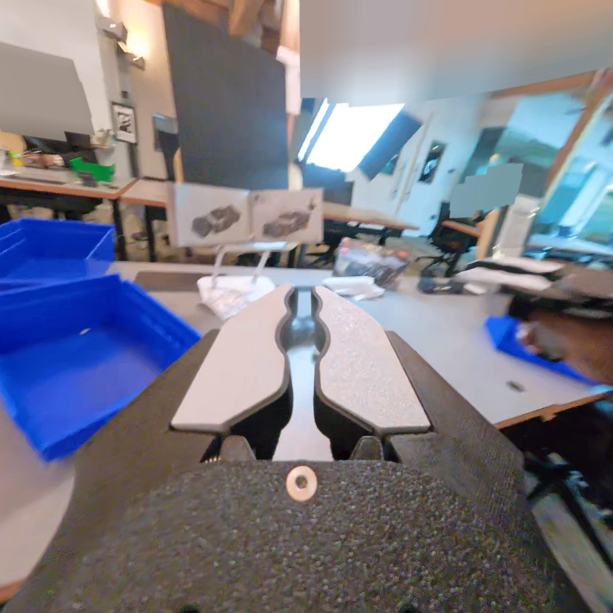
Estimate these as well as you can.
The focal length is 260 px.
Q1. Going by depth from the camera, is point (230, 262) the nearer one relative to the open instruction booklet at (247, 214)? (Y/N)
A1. N

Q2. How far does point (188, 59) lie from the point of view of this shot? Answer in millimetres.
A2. approx. 518 millimetres

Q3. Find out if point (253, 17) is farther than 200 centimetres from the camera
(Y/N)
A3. Y

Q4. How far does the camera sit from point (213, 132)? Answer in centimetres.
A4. approx. 57.1 centimetres

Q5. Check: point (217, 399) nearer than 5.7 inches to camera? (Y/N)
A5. Y

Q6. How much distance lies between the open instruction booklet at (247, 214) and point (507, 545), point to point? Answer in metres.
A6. approx. 0.683 metres

